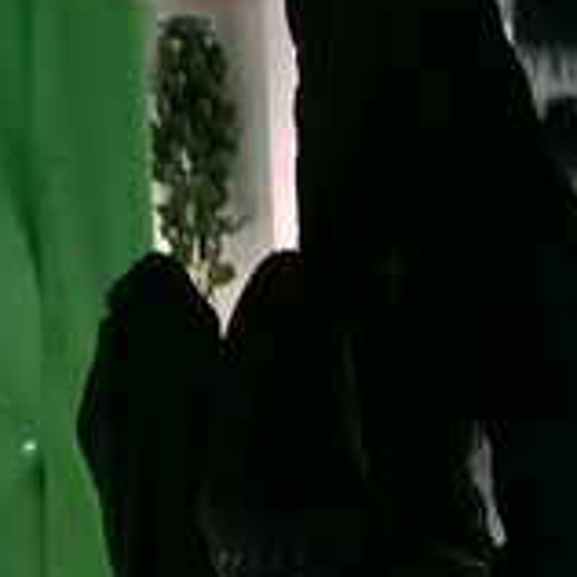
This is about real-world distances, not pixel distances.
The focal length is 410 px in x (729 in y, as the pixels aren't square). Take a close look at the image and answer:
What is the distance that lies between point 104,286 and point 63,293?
0.110m

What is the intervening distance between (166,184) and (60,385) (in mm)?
1512

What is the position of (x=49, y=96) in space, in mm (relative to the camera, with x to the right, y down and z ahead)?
(-650, -294, 1150)

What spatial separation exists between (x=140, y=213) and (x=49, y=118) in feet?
0.941

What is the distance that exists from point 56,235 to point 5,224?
0.119 m

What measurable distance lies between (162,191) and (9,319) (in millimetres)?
1544

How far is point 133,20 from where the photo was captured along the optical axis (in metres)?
1.290

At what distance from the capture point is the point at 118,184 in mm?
1283

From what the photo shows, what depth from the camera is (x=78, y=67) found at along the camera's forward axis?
47.06 inches

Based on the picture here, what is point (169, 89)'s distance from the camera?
2.580 metres

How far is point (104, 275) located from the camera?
1.267 m

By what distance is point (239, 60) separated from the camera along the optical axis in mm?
2601

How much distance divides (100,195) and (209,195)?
1.498 m

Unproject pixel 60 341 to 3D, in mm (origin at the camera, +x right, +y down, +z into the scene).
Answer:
(-648, 85, 1195)

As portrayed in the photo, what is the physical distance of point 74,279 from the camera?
121.4 cm

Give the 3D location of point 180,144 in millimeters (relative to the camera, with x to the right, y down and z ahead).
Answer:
(-675, -510, 2634)

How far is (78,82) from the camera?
1197 mm

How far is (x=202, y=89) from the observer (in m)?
2.647
